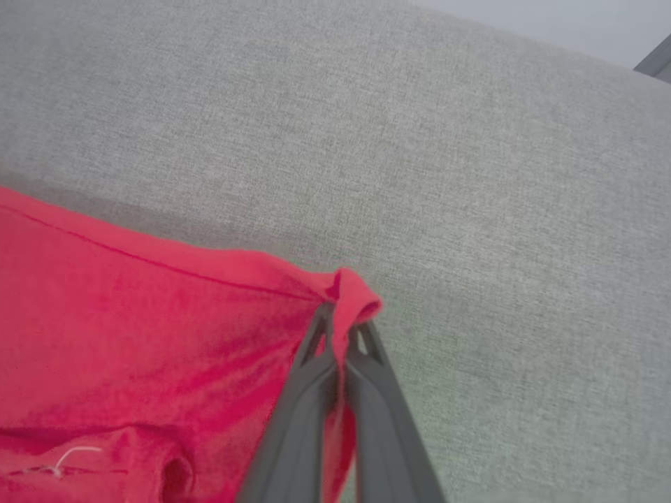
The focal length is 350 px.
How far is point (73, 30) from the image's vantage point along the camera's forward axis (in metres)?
0.21

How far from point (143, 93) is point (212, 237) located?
0.332 feet

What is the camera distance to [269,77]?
0.677 feet

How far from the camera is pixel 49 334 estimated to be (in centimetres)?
14.5

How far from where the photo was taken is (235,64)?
0.21 meters

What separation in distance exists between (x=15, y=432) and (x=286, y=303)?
0.407 ft

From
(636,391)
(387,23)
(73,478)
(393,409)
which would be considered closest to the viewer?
(393,409)

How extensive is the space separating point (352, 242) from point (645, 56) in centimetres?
46.3

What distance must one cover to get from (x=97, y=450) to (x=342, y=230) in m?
0.14

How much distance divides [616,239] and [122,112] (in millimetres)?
288

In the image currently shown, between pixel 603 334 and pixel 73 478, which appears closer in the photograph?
pixel 73 478

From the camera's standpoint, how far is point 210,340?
0.15 meters

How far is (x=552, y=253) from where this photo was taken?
0.607ft

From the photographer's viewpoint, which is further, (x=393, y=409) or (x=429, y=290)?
(x=429, y=290)

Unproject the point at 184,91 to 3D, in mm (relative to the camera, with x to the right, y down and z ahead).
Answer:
(-88, -94, 199)

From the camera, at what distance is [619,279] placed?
0.605 ft

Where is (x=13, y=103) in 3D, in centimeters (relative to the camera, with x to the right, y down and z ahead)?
(-18.8, -8.6, 19.2)

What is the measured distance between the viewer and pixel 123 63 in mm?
204

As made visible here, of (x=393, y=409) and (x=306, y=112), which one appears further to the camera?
(x=306, y=112)

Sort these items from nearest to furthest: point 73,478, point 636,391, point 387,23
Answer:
point 73,478 → point 636,391 → point 387,23

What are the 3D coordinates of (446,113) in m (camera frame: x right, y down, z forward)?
(0.067, -0.083, 0.208)

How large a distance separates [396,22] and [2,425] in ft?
1.01

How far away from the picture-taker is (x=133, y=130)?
0.621 feet
